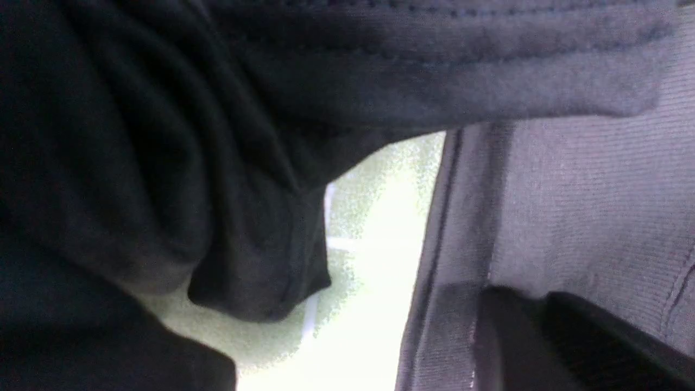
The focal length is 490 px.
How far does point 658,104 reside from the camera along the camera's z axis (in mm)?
102

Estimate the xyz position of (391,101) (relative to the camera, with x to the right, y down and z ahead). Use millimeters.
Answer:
(7, -16, 81)

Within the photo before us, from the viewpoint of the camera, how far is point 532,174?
0.105 metres

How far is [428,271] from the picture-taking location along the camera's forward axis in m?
0.111

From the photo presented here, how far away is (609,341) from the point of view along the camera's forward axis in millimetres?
94

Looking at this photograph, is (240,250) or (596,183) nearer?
(240,250)

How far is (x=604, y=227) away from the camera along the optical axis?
10.9cm

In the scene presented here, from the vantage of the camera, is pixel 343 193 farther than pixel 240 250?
Yes

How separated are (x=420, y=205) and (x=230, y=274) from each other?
45 millimetres

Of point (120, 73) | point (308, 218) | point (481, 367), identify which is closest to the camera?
point (120, 73)

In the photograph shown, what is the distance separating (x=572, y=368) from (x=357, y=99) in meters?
0.070

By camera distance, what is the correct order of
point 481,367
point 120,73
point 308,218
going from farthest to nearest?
point 481,367, point 308,218, point 120,73

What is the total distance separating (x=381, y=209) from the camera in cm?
11.0

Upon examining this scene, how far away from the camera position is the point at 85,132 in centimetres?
7.0

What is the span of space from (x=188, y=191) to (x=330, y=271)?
1.79 inches

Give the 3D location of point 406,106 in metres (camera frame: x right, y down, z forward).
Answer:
(0.010, -0.016, 0.081)

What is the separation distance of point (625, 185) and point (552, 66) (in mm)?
37

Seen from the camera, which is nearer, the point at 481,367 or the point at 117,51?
the point at 117,51

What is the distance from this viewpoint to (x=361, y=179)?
0.108 m

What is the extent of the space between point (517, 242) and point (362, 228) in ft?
0.113

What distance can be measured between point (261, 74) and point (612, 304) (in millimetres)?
93

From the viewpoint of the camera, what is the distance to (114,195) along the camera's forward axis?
0.073 metres

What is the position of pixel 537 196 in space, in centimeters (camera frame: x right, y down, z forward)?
(4.1, -0.1, 10.6)
